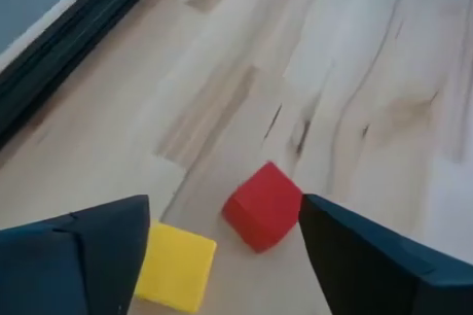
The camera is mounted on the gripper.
which way does the small yellow block at x=174, y=267 need to move to get to the small red block at x=262, y=206? left or right?
right
Which way does the small red block at x=262, y=206 have to go in the picture to reach the small yellow block at x=174, y=267? Up or down?
down
